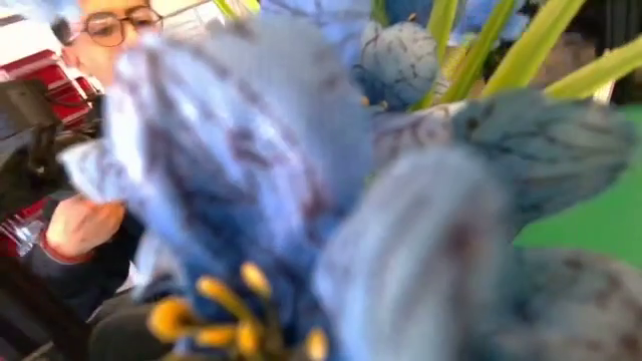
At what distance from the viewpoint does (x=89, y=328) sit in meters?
0.167

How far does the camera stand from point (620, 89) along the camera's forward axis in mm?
608

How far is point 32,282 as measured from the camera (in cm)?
15.1

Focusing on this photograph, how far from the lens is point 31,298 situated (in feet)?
0.471

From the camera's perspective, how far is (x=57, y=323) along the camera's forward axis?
14.9 cm
